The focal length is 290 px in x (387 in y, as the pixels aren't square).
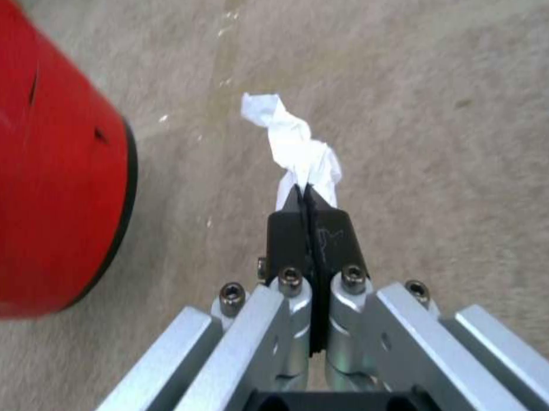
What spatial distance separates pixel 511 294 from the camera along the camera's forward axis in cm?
18.5

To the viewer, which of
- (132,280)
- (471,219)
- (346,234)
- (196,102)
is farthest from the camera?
(196,102)

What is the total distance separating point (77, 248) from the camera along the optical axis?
238 millimetres

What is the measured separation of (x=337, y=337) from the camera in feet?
0.31

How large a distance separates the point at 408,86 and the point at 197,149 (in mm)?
249

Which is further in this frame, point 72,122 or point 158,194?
point 158,194

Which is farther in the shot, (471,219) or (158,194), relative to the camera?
(158,194)

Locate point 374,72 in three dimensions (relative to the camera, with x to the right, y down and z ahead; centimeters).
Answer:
(10.8, -10.8, 30.7)

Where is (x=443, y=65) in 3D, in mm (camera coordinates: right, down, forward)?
(167, -104, 279)

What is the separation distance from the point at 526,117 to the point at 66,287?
0.40 meters

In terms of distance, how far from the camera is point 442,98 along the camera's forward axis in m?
0.26

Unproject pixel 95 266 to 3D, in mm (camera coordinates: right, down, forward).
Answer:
(-160, 41, 258)

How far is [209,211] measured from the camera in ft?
1.06

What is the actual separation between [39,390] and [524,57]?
1.730 ft

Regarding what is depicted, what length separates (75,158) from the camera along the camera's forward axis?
0.23 meters

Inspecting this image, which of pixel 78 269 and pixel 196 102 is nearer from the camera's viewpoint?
pixel 78 269

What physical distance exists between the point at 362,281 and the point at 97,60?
70.9cm

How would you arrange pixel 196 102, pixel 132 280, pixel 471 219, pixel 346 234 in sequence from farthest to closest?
pixel 196 102, pixel 132 280, pixel 471 219, pixel 346 234

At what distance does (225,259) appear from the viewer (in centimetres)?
28.8

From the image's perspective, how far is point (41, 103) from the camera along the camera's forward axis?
8.07 inches

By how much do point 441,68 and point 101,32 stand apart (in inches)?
28.55

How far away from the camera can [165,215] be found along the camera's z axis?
345mm
